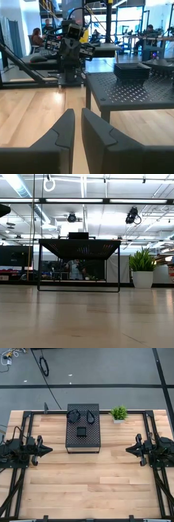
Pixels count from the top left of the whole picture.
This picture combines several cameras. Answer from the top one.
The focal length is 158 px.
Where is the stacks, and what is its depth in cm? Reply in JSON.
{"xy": [131, 71], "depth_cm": 32.8}
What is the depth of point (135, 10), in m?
4.027
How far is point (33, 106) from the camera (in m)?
0.576
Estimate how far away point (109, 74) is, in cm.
43.4
